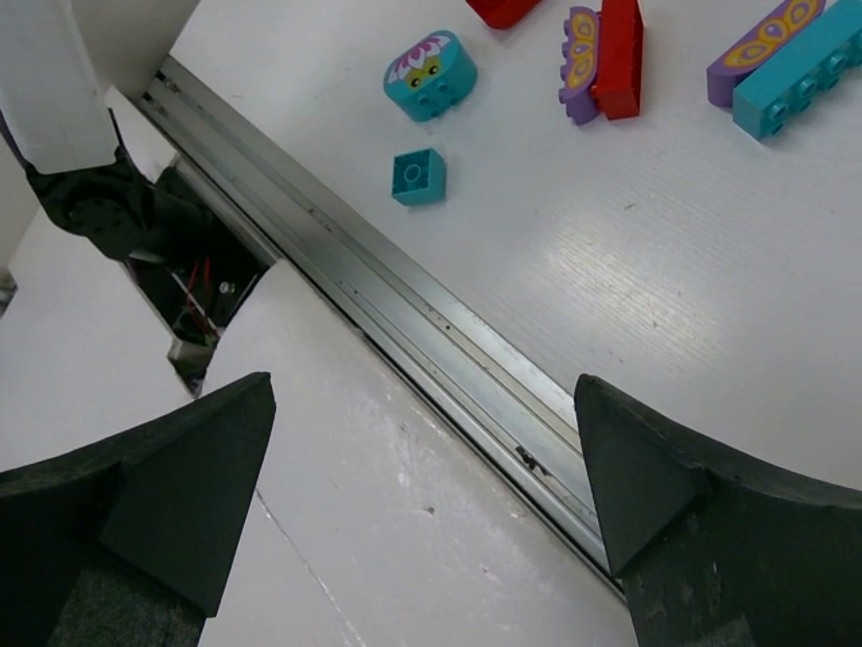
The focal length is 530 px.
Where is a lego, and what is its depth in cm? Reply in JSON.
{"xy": [433, 77], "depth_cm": 36.4}
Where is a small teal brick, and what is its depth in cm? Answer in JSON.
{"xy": [420, 171], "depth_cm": 36.6}
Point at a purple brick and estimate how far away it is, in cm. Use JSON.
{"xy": [579, 70], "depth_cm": 31.1}
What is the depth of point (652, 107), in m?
0.318
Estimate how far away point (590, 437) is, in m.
0.135
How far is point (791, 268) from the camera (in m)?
0.268
